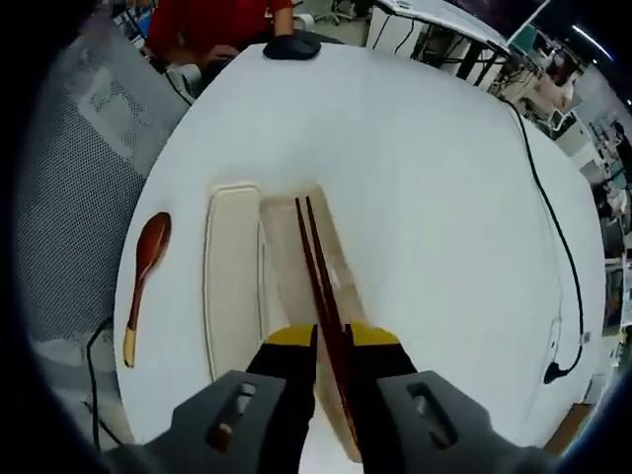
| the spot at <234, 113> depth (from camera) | 212mm |
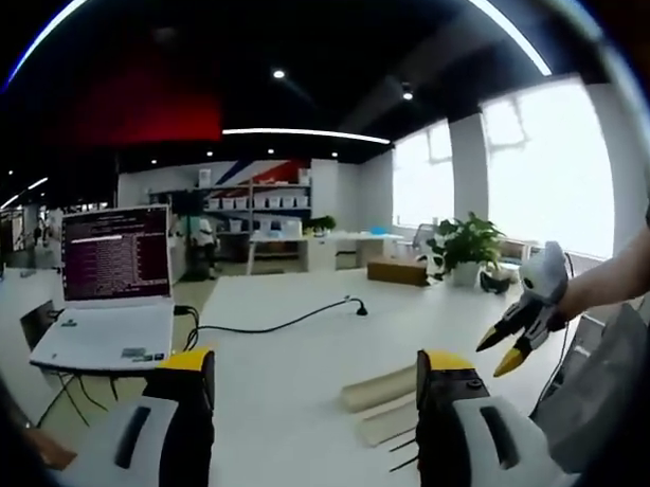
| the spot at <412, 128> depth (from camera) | 3872mm |
